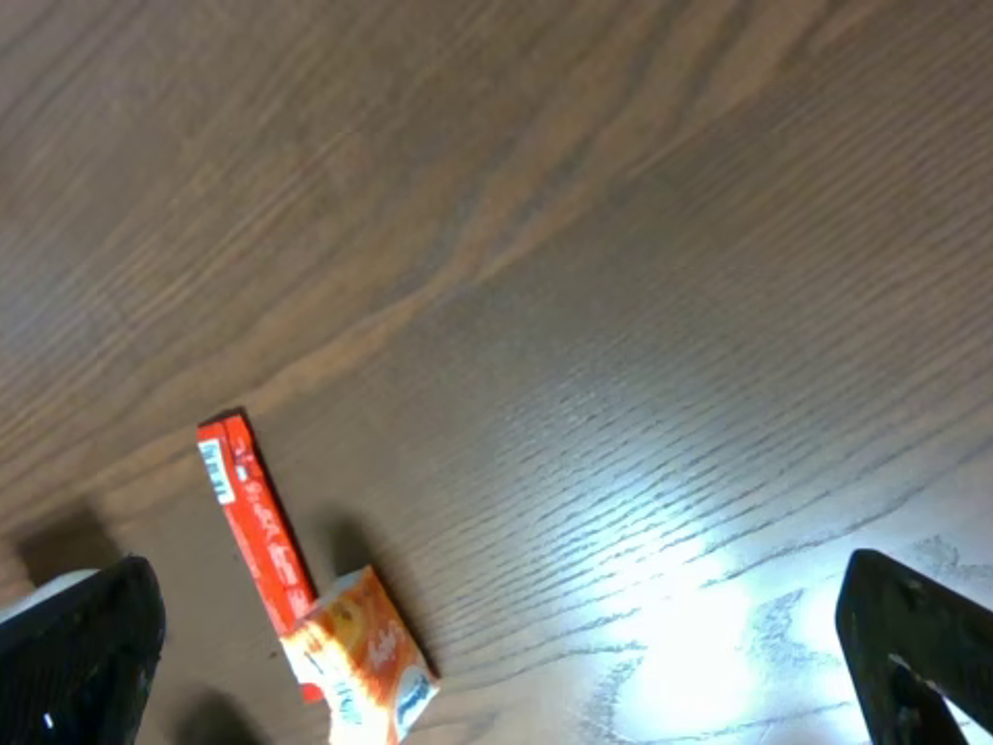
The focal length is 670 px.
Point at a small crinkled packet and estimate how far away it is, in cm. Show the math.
Position in the image: (354, 652)
Opposite edges: (320, 688), (410, 636)
Size in the image = sqrt((410 - 320)^2 + (688 - 636)^2) = 104 px
Actual size: about 5.0 cm
Depth = focal length * actual size / size in the image = 670 * 5.0 / 104 = 32.2 cm
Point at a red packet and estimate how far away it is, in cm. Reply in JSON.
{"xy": [243, 487], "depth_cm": 33.7}
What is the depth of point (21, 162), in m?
0.344
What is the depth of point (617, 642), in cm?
30.8
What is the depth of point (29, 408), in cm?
38.1
